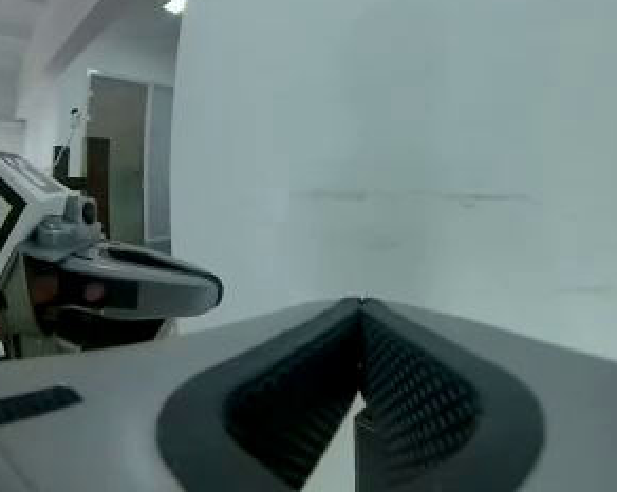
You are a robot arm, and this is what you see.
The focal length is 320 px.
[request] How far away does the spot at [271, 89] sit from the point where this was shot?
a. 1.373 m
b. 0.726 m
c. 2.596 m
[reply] b
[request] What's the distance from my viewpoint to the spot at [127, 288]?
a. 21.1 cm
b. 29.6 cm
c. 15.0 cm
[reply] a
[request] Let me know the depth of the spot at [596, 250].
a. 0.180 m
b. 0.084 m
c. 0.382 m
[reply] c
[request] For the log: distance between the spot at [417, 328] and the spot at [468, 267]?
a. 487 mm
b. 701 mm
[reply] a
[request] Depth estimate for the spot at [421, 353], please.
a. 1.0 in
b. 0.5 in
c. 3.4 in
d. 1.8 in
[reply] c
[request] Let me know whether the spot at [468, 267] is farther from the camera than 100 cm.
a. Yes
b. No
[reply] b
